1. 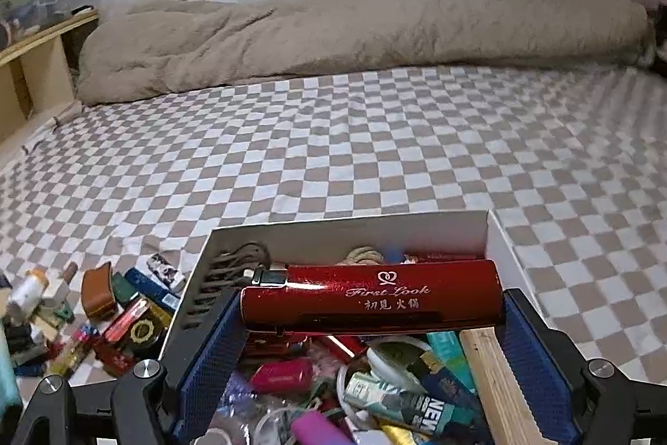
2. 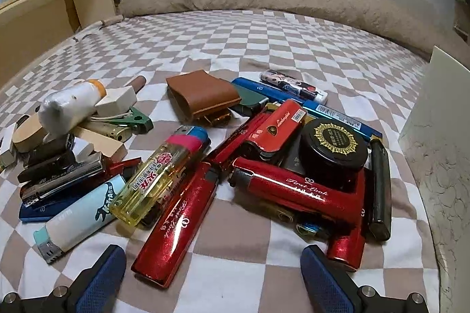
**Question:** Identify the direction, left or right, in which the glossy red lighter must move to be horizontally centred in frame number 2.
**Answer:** Right.

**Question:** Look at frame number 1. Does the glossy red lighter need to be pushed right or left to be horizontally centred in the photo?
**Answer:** Left.

